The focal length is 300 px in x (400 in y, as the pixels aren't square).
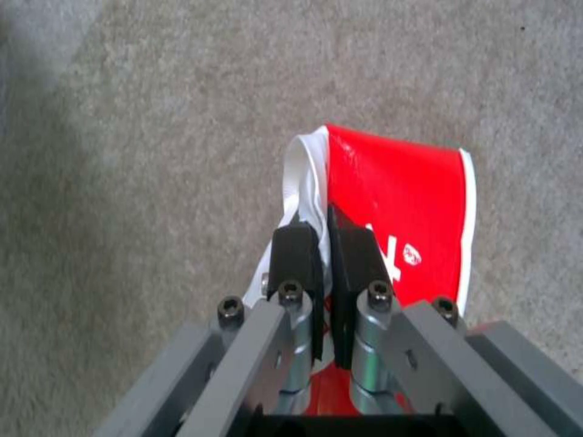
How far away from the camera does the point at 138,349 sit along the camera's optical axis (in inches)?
7.76

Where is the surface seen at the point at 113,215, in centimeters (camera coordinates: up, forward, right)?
(0.0, 19.8, -12.0)

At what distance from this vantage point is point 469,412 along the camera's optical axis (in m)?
0.061

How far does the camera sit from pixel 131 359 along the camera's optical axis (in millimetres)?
197

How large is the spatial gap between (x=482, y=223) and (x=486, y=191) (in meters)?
0.015

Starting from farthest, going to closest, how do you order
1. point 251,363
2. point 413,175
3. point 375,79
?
point 375,79 → point 413,175 → point 251,363

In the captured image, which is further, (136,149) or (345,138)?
(136,149)

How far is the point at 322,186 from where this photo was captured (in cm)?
13.9

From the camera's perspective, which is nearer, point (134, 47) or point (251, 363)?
point (251, 363)

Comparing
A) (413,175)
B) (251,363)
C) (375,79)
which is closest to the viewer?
(251,363)

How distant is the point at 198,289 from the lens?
0.194 metres

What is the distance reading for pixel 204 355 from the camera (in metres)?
0.079

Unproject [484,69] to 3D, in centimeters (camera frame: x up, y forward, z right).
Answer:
(6.6, 18.0, 11.5)

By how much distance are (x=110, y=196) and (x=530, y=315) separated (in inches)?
10.67

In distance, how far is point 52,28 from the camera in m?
0.201

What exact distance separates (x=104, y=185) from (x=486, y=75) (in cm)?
24.8

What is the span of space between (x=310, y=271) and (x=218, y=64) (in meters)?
0.135

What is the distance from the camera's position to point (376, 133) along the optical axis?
7.33 inches

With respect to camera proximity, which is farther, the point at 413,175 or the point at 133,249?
the point at 133,249

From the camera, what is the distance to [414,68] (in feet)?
0.603

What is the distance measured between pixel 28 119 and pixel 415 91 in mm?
255

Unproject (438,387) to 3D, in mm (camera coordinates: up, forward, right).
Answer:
(-31, 70, 34)

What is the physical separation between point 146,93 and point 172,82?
0.019m
